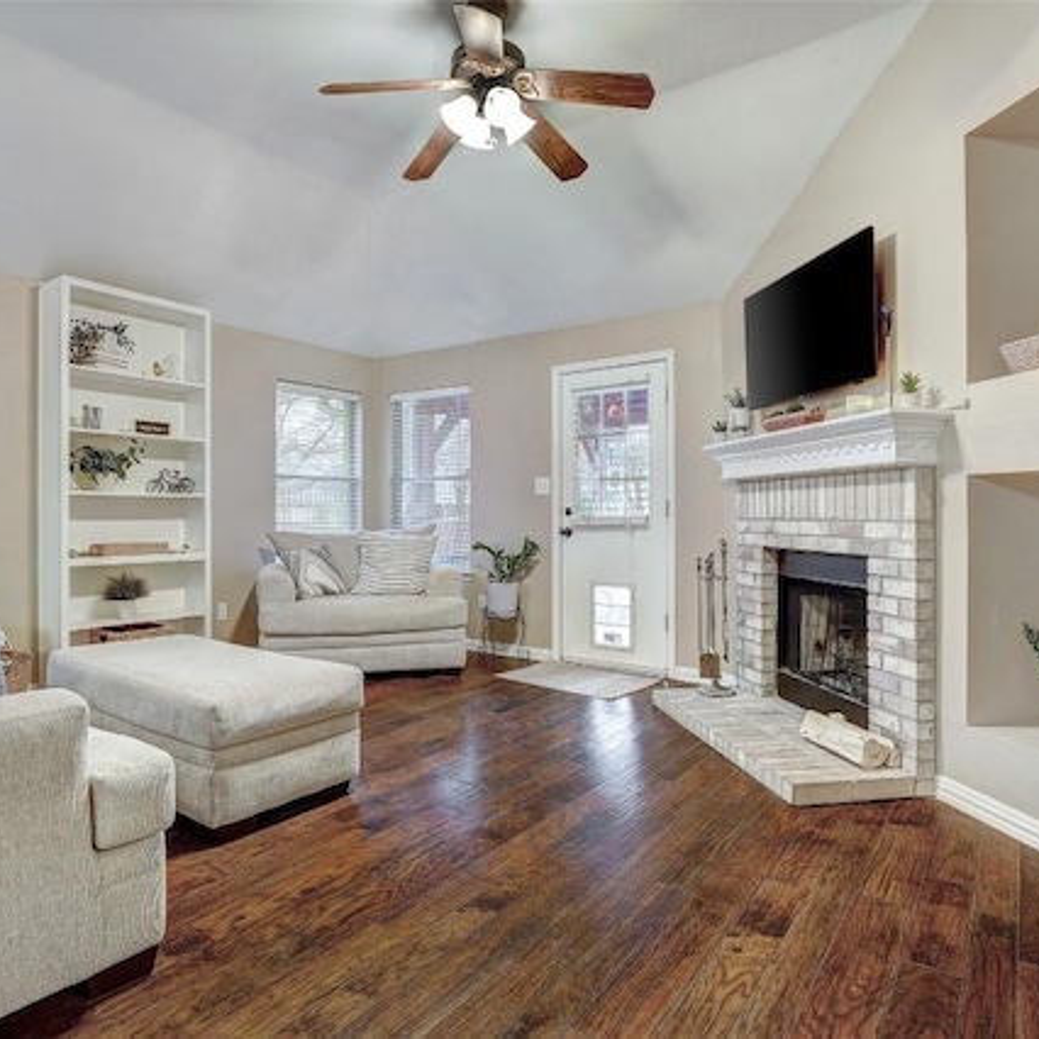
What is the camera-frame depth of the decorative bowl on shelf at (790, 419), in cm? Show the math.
Edge pixels: (762, 425), (826, 411)
Real size across the view ~ 30.3 cm
Size in pixels = sqrt((826 - 762)**2 + (425 - 411)**2) = 66 px
Focal length ~ 710 px
Depth = focal length * real size / size in pixels = 710 * 30.3 / 66 = 326.0 cm
